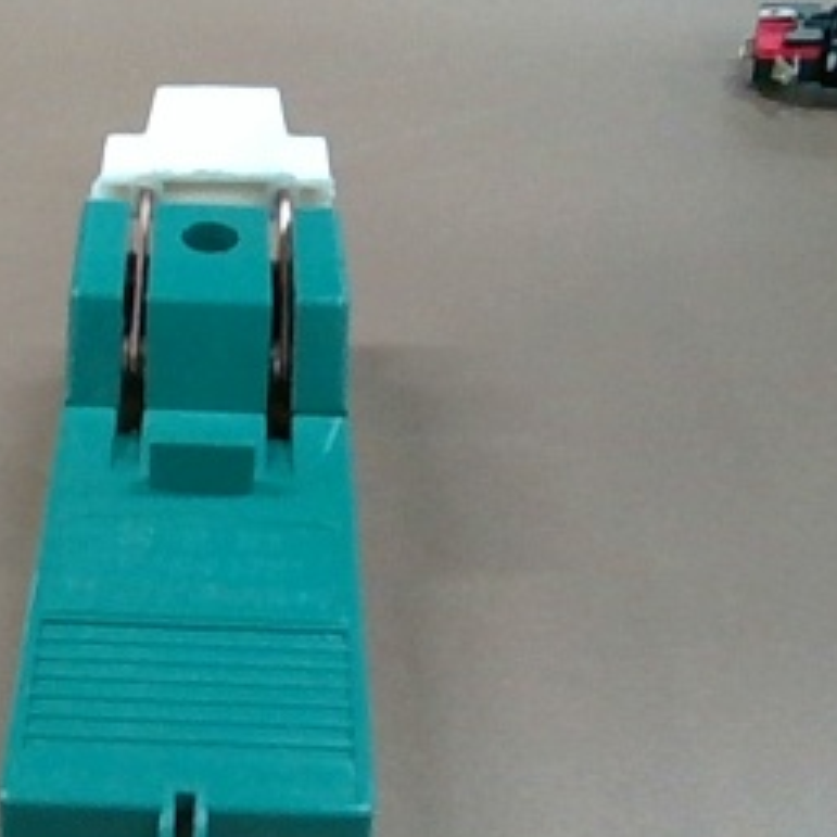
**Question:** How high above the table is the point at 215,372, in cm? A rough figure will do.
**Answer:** 4 centimeters

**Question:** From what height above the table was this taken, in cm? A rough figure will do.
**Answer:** 15 centimeters

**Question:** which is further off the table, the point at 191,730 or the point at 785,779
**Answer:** The point at 191,730

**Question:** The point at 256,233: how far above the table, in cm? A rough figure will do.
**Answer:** 5 centimeters

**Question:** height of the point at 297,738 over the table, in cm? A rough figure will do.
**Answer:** 3 centimeters

